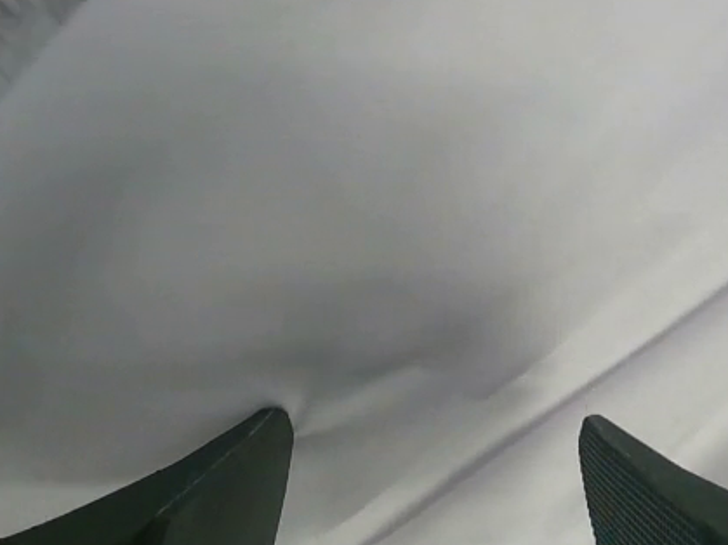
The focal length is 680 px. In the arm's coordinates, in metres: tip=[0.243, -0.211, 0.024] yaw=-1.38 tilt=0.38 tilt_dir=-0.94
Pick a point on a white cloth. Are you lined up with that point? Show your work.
White cloth: at (445, 188)
Spot straight below the gripper: (409, 381)
Gap right in the image ≈ 0.008 m
Gap up in the image ≈ 0.049 m
Image right, in the arm's axes = (cos(yaw), sin(yaw)) = (cos(-1.38), sin(-1.38)) = (0.190, -0.982)
Image up, in the arm's axes = (-sin(yaw), cos(yaw)) = (0.982, 0.190)
Move = gap right × image right + gap up × image up = 0.008 × (0.190, -0.982) + 0.049 × (0.982, 0.190) = (0.050, 0.001) m
Goal = tip + move = (0.243, -0.211) + (0.050, 0.001) = (0.293, -0.210) m
Distance to move = √(0.050² + 0.001²) = 0.050 m
Lined up (within 0.02 m)? 0.050 ≥ 0.02, so no
